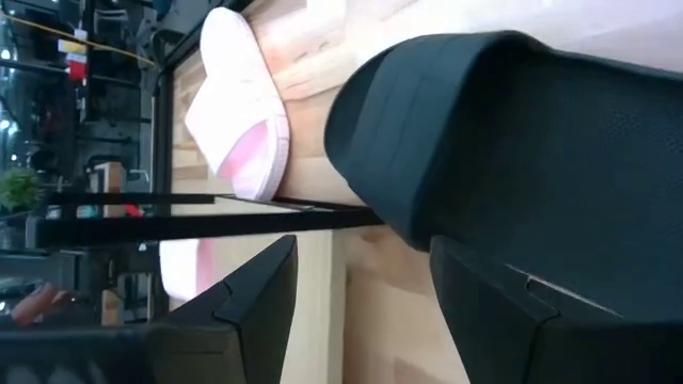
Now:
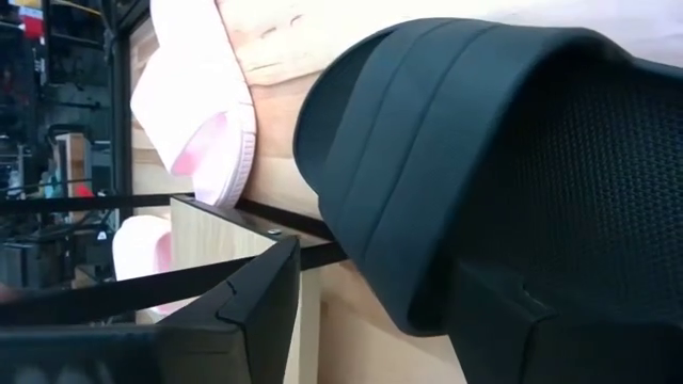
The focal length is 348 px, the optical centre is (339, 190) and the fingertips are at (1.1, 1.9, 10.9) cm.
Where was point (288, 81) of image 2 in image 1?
[317, 94]
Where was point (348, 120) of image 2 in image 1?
[364, 115]
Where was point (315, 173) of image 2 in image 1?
[341, 159]
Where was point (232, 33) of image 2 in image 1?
[269, 60]
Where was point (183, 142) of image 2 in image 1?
[227, 150]
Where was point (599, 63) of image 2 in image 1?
[533, 55]
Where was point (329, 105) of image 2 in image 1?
[350, 107]
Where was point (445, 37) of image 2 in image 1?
[428, 47]
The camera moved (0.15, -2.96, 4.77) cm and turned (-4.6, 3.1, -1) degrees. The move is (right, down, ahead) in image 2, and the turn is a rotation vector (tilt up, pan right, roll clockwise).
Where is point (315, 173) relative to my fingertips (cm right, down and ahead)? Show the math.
In image 1: (341, 159)
Lens distortion: small
With the camera's turn undone = (341, 159) rotated by (4.6, -3.1, 1) degrees = (323, 130)
Parallax in y = 130 - 173 = -43 px
Pixels from centre = 130 - 190 = -60 px
Depth = (focal length * move down - pixels from centre * move ahead) / parallax = (348 * (-2.96) - (-60) * 4.77) / (-43) = (-1030.08 - (-286.2)) / (-43) = -743.88 / (-43) = 17.3 cm
Right of the camera = (x - centre x) * depth / focal length = (315 - 339) * 17.3 / 348 = -1.2 cm
Down from the camera = (y - centre y) * depth / focal length = (173 - 190) * 17.3 / 348 = -0.8 cm
From the fingertips = (right, down, depth) - fingertips = (-1.2, -0.8, 17.3) - (1.1, 1.9, 10.9) = (-2.3, -2.7, 6.4) cm
Between the fingers? no
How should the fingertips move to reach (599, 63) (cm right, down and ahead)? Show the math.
In image 1: (533, 55)
Lens distortion: small
With the camera's turn undone = (533, 55) rotated by (4.6, -3.1, 1) degrees = (518, 30)
Parallax in x = 518 - 599 = -81 px
Pixels from centre = 518 - 339 = 179 px
Depth = (focal length * move right - pixels from centre * move ahead) / parallax = (348 * 0.15 - 179 * 4.77) / (-81) = (52.2 - 853.83) / (-81) = -801.63 / (-81) = 9.9 cm
Right of the camera = (x - centre x) * depth / focal length = (599 - 339) * 9.9 / 348 = 7.4 cm
Down from the camera = (y - centre y) * depth / focal length = (63 - 190) * 9.9 / 348 = -3.6 cm
From the fingertips = (right, down, depth) - fingertips = (7.4, -3.6, 9.9) - (1.1, 1.9, 10.9) = (6.3, -5.5, -1.0) cm
Between the fingers? no
